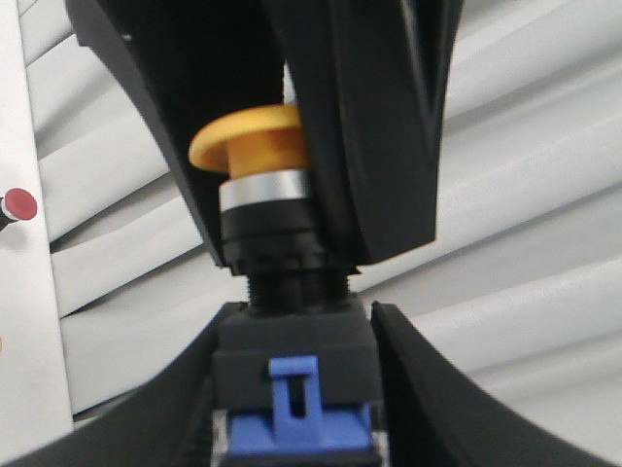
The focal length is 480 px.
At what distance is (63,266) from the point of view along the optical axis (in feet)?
2.069

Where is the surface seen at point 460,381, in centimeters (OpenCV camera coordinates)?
(2.5, 2.6, 7.9)

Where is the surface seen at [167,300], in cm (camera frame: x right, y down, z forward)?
(-16.3, 9.1, 55.9)

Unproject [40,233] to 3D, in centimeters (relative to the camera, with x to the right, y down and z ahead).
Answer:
(-35.7, 1.4, 64.3)

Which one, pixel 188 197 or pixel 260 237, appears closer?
pixel 260 237

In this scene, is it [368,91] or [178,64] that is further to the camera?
[178,64]

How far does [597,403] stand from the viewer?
37.8 cm

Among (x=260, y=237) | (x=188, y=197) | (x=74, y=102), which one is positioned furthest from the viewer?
(x=74, y=102)

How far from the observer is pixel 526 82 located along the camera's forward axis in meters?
0.453

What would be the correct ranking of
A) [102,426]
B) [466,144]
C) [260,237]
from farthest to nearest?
[466,144] > [260,237] > [102,426]

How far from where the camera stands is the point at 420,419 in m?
0.069

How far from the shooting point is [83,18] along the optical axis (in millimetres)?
113

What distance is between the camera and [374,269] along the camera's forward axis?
46.4 centimetres

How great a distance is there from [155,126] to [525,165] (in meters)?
0.370

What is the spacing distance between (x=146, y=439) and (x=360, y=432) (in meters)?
0.035

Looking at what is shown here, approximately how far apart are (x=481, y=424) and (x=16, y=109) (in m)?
0.783

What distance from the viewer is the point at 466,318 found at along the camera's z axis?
1.331 feet

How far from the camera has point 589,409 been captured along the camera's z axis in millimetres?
378

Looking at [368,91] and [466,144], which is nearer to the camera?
[368,91]

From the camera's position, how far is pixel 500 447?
0.060 metres

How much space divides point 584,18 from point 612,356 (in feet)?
0.967

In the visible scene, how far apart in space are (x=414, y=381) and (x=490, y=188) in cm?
37.7

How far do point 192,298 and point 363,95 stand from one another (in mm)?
484
